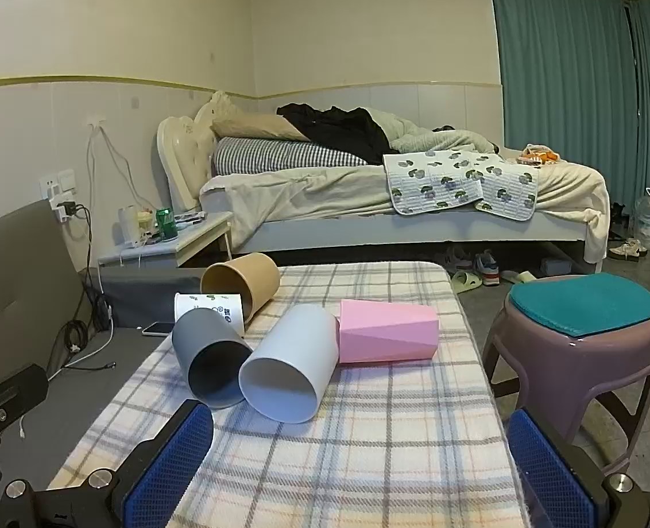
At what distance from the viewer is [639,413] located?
0.446m

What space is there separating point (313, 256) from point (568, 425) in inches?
54.85

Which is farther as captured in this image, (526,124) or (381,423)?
(526,124)

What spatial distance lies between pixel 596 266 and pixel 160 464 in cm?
191.8

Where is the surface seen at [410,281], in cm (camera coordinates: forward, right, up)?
(53.2, 13.0, -2.6)

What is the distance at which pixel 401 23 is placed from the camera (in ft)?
8.123

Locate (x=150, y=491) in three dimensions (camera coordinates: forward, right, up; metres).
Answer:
(0.064, -0.044, -0.052)

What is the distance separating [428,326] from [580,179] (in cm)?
151.4

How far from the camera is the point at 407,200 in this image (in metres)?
1.463

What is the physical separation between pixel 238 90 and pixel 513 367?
106.39 inches

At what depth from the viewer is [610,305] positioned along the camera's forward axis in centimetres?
45.4

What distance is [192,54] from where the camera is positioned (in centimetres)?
178.4

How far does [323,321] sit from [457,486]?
0.186 m

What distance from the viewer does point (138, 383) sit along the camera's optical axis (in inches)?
13.95

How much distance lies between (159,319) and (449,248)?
1376 millimetres

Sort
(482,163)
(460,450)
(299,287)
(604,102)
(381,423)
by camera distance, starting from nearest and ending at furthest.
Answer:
(460,450) → (381,423) → (299,287) → (482,163) → (604,102)

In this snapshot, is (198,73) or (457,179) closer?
(457,179)

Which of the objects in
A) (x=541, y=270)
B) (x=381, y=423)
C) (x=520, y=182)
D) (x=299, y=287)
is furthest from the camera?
(x=541, y=270)

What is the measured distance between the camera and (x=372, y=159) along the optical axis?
162.4 cm

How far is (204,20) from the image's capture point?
6.083ft

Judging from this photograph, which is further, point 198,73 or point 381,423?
point 198,73

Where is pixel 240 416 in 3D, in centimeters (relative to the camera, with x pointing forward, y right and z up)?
(29.5, -7.9, -13.7)

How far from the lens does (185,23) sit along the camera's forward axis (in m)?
1.659
